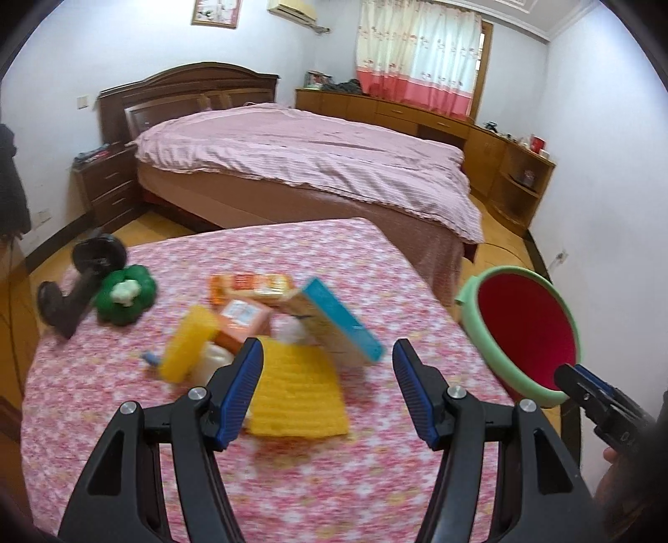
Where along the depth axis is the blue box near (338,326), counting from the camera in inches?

Close to 7.6 inches.

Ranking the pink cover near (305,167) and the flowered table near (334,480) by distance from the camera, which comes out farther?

The pink cover is further.

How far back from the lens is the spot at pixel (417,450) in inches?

Its depth is about 6.9 inches.

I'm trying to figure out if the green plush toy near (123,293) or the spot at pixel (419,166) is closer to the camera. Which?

Closer: the green plush toy near (123,293)

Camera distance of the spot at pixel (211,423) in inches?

2.5 inches, roughly.

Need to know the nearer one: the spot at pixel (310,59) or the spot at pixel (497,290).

The spot at pixel (497,290) is in front.

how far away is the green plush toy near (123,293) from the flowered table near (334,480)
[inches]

About 11.1 inches, straight-line.

